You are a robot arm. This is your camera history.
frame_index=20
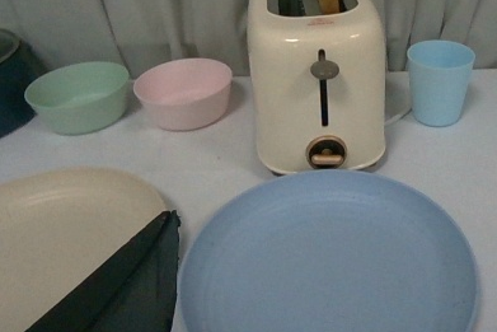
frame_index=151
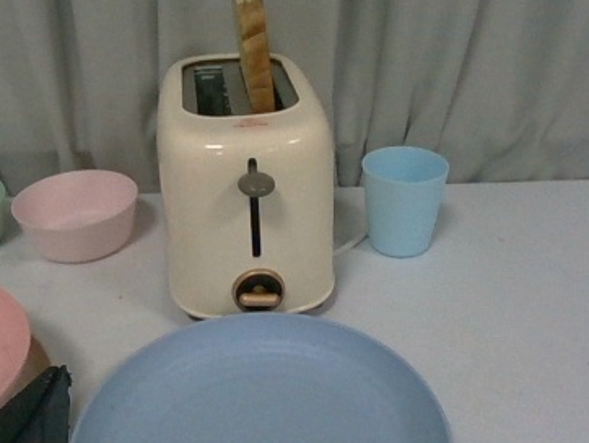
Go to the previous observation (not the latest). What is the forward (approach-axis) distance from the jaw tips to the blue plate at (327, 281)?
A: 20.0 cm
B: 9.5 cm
A
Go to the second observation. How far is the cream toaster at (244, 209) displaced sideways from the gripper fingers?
Left 1.7 cm.
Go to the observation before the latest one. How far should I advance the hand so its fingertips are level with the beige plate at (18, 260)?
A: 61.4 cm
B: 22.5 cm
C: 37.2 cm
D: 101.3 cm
B
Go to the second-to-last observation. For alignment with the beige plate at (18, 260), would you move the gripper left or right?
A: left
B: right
A
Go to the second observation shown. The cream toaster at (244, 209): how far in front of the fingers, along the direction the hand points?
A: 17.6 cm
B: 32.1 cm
B
